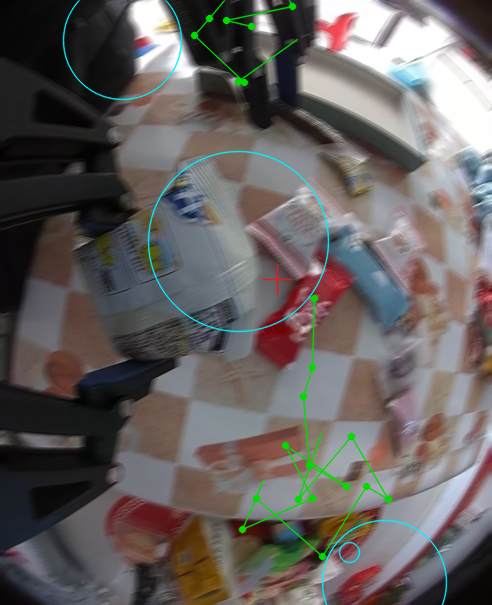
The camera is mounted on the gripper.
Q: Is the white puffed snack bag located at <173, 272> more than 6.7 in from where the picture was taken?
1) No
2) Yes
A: 1
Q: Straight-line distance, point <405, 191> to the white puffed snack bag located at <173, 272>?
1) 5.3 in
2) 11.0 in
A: 2
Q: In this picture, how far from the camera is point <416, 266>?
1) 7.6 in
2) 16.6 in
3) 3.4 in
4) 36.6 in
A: 1
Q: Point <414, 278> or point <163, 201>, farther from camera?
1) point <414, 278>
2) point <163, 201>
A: 1
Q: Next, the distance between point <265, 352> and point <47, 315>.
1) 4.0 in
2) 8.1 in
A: 2
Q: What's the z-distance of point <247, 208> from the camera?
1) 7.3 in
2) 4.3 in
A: 1
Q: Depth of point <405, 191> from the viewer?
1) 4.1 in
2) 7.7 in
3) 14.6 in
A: 2
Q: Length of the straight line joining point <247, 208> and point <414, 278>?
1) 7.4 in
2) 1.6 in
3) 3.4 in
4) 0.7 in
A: 1
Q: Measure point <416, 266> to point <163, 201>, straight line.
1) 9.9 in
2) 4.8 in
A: 1
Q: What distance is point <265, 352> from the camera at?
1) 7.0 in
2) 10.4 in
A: 1
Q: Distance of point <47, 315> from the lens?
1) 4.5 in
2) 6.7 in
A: 2
